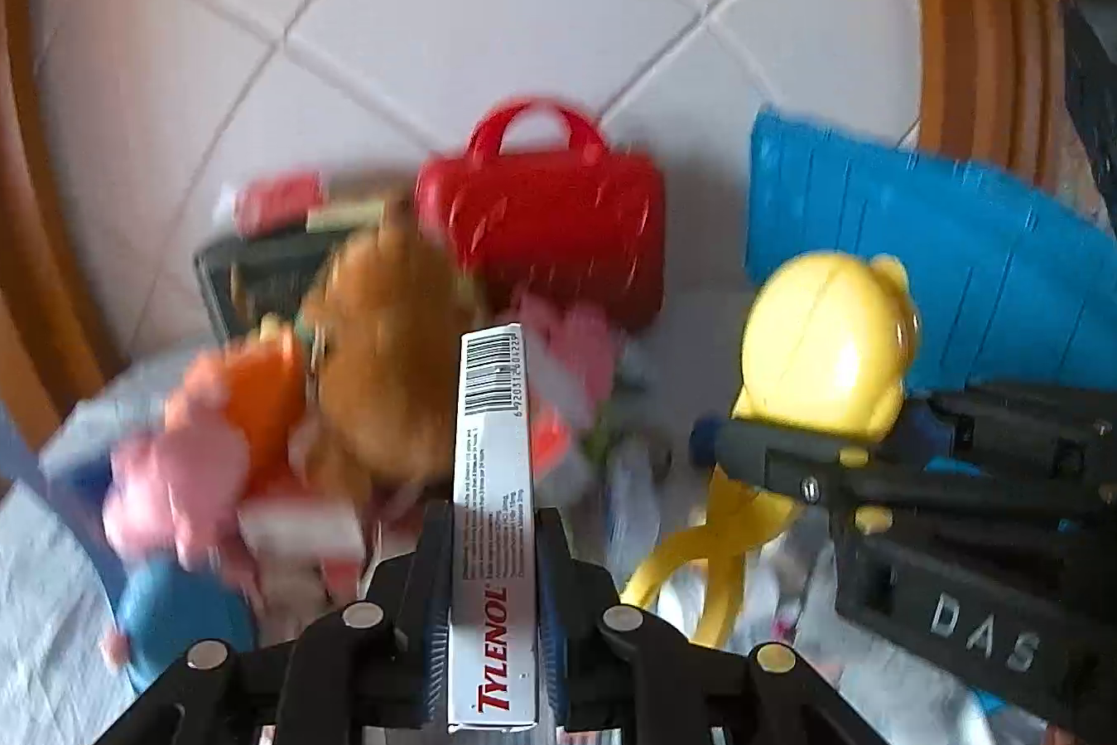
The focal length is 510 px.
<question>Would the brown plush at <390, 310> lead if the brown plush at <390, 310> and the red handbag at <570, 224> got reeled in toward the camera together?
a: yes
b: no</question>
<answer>a: yes</answer>
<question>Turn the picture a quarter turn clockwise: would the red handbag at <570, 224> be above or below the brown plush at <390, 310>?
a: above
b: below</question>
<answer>b: below</answer>
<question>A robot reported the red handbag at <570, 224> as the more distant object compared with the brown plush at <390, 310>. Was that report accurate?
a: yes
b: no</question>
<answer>a: yes</answer>
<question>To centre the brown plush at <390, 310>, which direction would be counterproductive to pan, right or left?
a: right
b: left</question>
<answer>a: right</answer>
